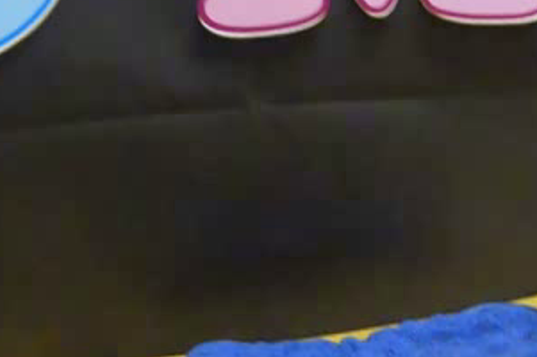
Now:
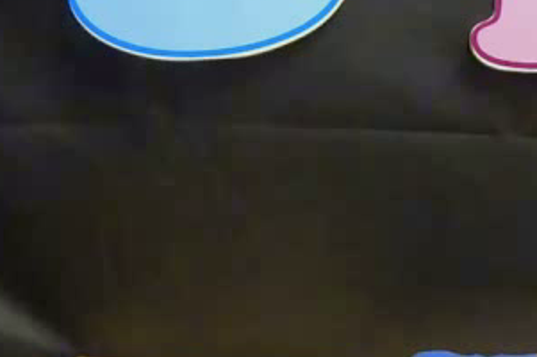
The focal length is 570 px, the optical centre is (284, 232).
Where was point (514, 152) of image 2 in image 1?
[268, 123]
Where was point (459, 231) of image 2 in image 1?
[221, 213]
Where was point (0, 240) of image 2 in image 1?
out of view
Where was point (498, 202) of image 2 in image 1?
[259, 178]
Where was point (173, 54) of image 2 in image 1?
out of view
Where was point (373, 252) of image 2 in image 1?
[136, 245]
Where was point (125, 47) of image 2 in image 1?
out of view
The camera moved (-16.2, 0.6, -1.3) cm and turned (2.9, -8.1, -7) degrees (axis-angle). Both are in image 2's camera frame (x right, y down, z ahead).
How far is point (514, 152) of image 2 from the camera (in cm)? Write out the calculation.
Match in image 1: (268, 123)
Lens distortion: too large to triangulate
Estimated depth ≈ 54.3 cm
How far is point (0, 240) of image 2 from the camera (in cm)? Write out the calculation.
Match in image 1: out of view, so can't triangulate
Estimated depth ≈ 57.3 cm
